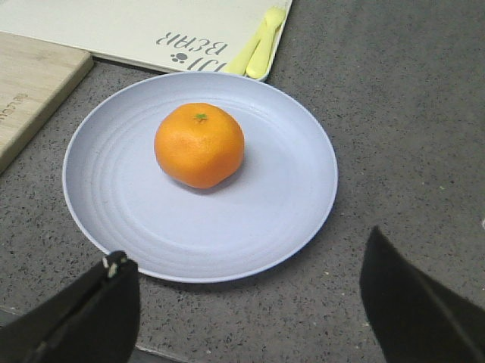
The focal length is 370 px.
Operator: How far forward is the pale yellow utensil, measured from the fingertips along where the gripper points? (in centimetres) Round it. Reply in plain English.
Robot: 38 cm in the pointing direction.
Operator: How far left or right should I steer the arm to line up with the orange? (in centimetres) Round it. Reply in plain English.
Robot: 4 cm to the left, more or less.
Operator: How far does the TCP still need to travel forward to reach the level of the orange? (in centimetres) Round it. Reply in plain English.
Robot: About 18 cm, forward only.
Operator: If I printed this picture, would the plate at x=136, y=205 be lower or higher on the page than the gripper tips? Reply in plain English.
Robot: In the picture, the plate at x=136, y=205 appears higher than the gripper tips.
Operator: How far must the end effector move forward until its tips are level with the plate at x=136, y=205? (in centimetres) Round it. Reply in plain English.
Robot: About 19 cm along the axis.
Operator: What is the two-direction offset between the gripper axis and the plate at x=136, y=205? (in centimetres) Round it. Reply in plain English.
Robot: To center the plate at x=136, y=205 on the tool axis, the gripper moves 9 cm to the left and 6 cm down.
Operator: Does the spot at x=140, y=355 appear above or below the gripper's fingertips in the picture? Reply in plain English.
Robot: The spot at x=140, y=355 appears below the gripper's fingertips in the picture.
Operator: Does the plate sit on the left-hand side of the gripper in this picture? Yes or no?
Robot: yes
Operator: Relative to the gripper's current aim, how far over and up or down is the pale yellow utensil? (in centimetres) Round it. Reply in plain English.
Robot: It needs 2 cm to the right and 5 cm up.
